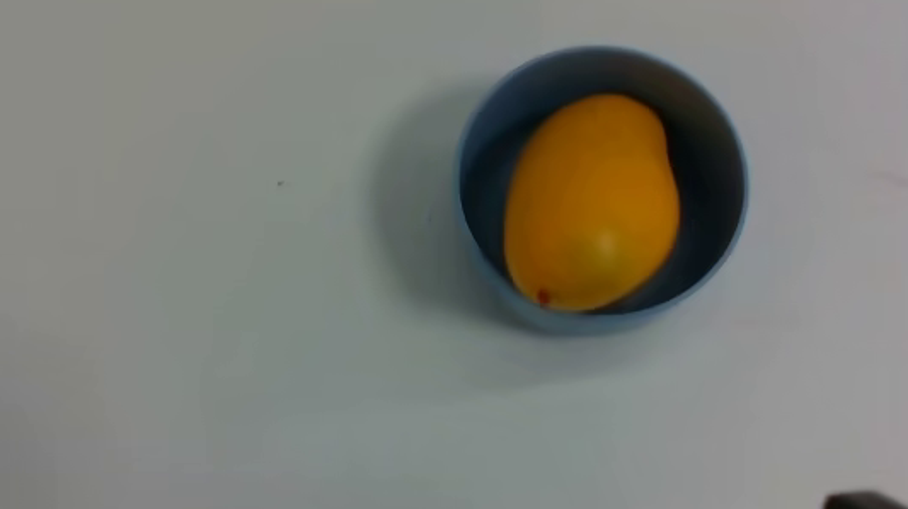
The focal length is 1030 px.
If you had to point to where the mango isn't, would you point right or left of centre?
Left.
Which vertical edge of the frame is not the closest one to the mango, left or right?
Left.
